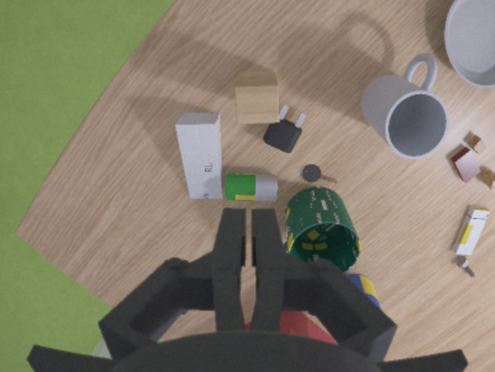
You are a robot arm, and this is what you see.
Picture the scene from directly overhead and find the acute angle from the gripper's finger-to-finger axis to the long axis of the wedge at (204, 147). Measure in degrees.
89
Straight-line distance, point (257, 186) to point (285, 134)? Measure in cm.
7.0
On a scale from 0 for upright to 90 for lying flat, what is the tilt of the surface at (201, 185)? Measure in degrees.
67
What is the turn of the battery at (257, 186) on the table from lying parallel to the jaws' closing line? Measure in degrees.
1
